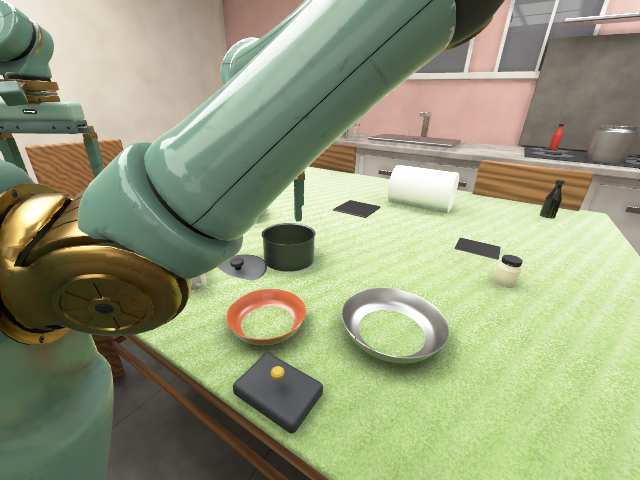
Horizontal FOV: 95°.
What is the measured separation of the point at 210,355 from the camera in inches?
22.25

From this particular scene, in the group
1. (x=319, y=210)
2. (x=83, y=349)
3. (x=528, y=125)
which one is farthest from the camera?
(x=528, y=125)

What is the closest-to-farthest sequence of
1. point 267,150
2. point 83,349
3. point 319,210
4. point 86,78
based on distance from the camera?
point 267,150 < point 83,349 < point 319,210 < point 86,78

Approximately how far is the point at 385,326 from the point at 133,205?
0.583 m

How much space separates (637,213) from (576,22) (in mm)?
1560

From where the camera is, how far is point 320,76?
171 millimetres

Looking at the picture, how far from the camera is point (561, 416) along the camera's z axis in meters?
0.474

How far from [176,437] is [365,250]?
107.4cm

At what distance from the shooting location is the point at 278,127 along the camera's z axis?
17.7cm

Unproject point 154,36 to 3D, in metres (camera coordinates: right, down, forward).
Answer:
(-1.981, -2.435, 3.512)

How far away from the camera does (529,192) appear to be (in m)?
1.509

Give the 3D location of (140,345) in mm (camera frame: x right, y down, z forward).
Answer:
(-398, 234, 650)

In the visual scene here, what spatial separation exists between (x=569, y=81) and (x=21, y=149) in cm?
500.8

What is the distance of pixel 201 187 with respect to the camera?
180 mm

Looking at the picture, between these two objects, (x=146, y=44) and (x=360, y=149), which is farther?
(x=146, y=44)

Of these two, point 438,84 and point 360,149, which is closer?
point 360,149

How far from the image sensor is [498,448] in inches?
16.79

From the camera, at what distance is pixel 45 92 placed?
1.536 feet

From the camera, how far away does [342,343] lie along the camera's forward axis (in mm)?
603

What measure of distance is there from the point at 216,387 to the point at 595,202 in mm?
2627

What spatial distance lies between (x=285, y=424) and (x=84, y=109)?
4003mm

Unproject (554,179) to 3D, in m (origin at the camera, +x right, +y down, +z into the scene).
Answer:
(1.148, -0.296, 1.436)

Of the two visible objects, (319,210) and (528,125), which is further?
(528,125)
